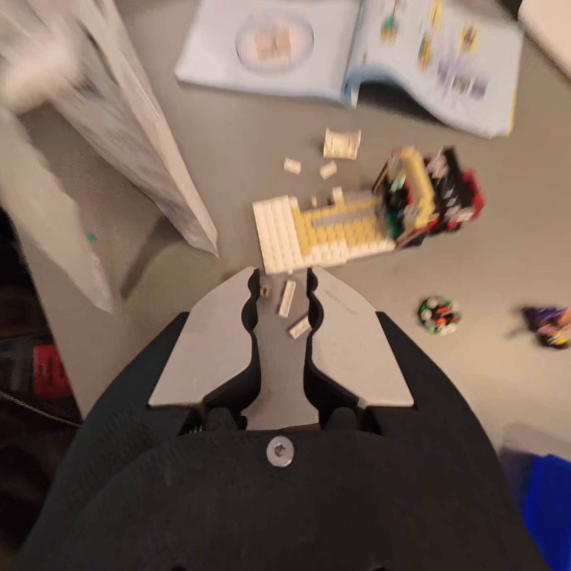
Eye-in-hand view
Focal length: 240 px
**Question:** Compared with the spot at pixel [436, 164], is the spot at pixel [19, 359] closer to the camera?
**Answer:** no

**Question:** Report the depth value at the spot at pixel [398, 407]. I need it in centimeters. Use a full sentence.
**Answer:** In this image, the depth of the spot at pixel [398, 407] is roughly 6.2 centimetres.

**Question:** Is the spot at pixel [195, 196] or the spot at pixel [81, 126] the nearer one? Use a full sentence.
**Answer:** Of the spot at pixel [81, 126] and the spot at pixel [195, 196], the one nearer the lens is the spot at pixel [81, 126].

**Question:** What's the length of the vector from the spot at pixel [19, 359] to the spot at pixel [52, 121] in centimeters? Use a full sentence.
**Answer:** From the spot at pixel [19, 359] to the spot at pixel [52, 121] it is 24.9 centimetres.

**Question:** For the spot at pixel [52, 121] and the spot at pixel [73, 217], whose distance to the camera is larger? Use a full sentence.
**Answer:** Given the spot at pixel [52, 121] and the spot at pixel [73, 217], the farther one from the lens is the spot at pixel [52, 121].

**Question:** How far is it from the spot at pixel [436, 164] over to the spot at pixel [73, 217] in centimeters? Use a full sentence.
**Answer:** The real-world distance between the spot at pixel [436, 164] and the spot at pixel [73, 217] is approximately 23.2 centimetres.

